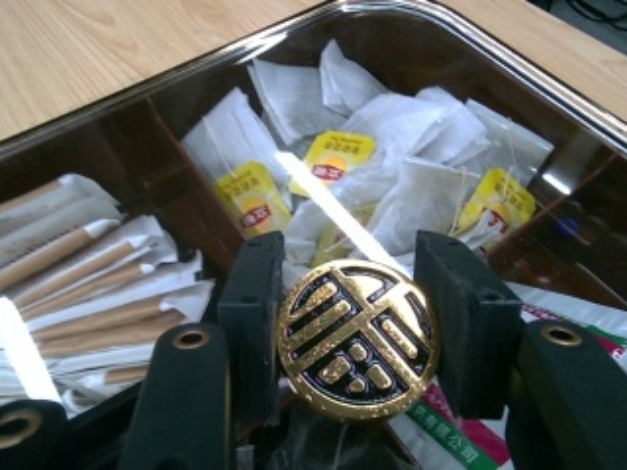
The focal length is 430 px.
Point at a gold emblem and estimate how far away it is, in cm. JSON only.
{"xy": [357, 345], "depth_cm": 8.2}
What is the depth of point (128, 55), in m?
0.270
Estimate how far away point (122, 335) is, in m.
0.128
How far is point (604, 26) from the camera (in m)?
1.353
